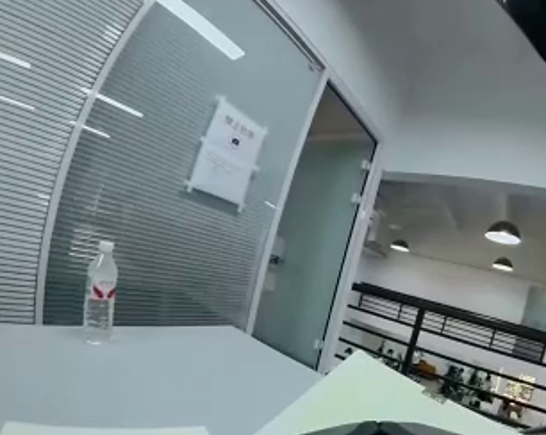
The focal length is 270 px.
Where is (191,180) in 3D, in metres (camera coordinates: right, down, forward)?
(-0.377, -0.174, 1.359)

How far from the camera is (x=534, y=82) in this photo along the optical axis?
163.4 cm

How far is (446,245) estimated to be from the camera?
4570 millimetres

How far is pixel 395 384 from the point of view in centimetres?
29.3

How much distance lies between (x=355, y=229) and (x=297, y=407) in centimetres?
207.3

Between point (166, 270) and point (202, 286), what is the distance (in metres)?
0.21

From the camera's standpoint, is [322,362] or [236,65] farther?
[322,362]

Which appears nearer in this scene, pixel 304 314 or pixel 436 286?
pixel 304 314

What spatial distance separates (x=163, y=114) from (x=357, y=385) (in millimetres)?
1294

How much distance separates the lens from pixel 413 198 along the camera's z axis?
485.1 cm

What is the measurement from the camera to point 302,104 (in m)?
1.75

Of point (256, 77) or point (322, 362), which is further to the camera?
point (322, 362)

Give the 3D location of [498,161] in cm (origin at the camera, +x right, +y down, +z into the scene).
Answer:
(170.5, -57.2, 168.7)

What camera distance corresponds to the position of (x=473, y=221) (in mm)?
4349

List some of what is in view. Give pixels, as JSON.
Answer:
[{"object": "water bottle", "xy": [99, 291]}]

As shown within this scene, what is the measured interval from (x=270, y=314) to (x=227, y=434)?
230.4 cm

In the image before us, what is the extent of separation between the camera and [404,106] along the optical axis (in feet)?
8.34

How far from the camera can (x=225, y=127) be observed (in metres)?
1.44
